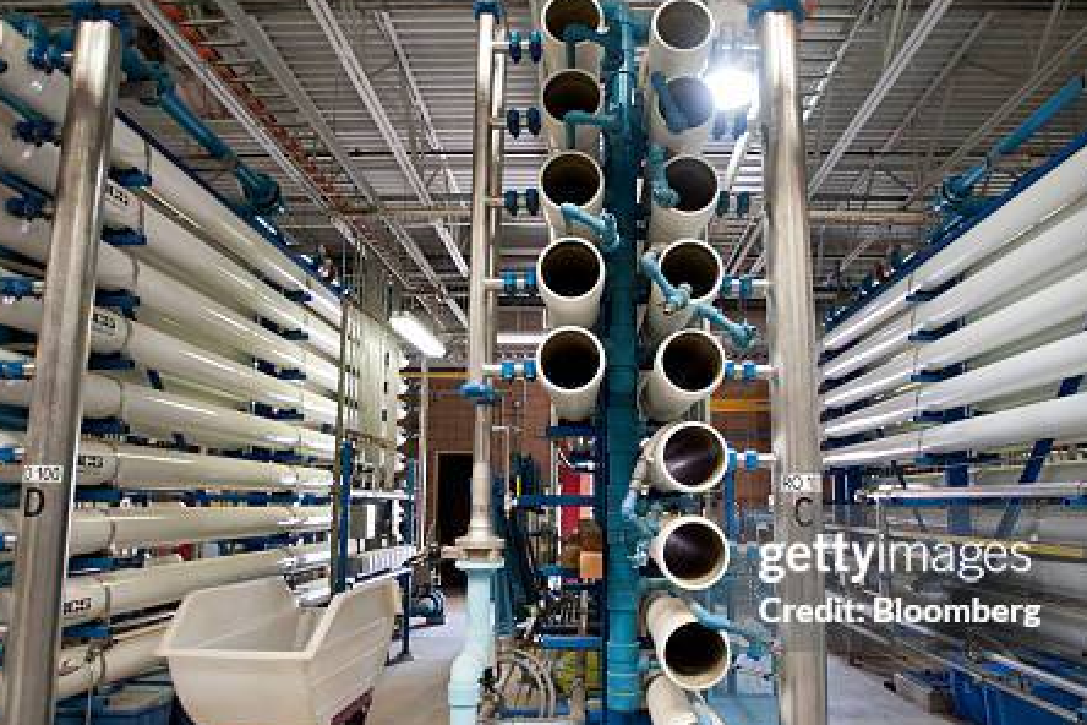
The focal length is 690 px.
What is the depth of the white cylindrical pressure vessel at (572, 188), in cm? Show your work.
Endpoints: (572, 150), (572, 235)
Physical size ~ 28.5 cm
Apparent size = 235 - 150 = 85 px
Depth = focal length * physical size / apparent size = 690 * 28.5 / 85 = 231.4 cm
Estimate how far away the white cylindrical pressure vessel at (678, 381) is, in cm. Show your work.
Endpoints: (682, 329), (682, 417)
Physical size ~ 27.3 cm
Apparent size = 417 - 329 = 88 px
Depth = focal length * physical size / apparent size = 690 * 27.3 / 88 = 214.1 cm
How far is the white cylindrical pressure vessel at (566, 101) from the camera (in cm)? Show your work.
Endpoints: (572, 69), (572, 149)
Physical size ~ 28.0 cm
Apparent size = 149 - 69 = 80 px
Depth = focal length * physical size / apparent size = 690 * 28.0 / 80 = 241.5 cm
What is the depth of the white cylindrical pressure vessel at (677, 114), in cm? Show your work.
Endpoints: (680, 76), (680, 154)
Physical size ~ 25.9 cm
Apparent size = 154 - 76 = 78 px
Depth = focal length * physical size / apparent size = 690 * 25.9 / 78 = 229.1 cm
